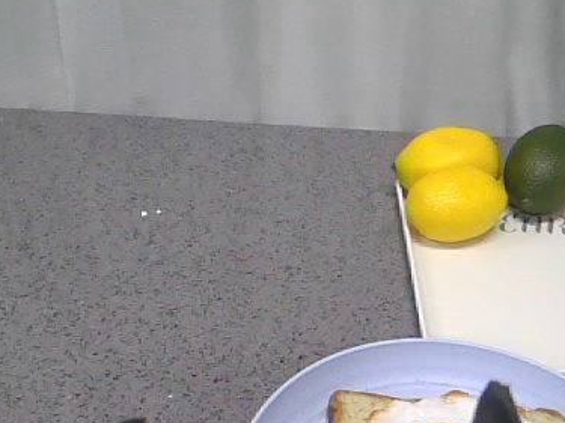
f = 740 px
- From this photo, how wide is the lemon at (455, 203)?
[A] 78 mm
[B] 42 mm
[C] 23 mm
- A
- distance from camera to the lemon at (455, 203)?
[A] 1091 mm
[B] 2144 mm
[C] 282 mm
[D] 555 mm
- D
